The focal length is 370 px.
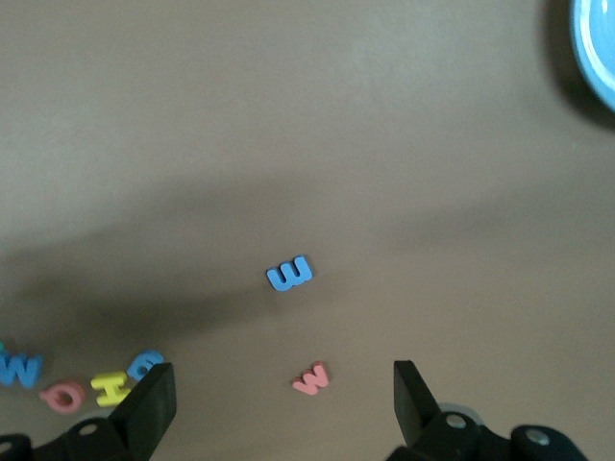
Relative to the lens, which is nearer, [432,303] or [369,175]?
[369,175]

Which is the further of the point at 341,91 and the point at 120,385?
the point at 120,385

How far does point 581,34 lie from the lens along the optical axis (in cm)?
27.2

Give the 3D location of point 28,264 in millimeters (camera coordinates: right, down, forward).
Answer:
(-254, 29, 332)

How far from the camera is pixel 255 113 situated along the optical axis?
305 mm

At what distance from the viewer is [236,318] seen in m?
0.354

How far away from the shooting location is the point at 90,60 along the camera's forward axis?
0.290 metres

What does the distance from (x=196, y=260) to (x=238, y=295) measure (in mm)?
50

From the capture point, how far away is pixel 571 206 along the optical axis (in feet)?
1.104

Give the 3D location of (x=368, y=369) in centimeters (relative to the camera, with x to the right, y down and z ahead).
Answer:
(5.9, 13.9, 37.5)

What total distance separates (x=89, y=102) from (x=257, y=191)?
0.497 feet

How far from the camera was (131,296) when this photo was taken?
13.53 inches

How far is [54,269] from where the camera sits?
0.334 m

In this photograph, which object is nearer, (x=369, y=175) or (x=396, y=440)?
(x=369, y=175)

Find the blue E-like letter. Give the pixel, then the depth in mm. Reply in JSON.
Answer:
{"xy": [289, 275], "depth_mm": 334}

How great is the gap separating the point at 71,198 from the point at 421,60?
31.6 centimetres

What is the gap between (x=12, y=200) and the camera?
12.46 inches

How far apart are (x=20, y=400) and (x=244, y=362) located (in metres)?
0.229
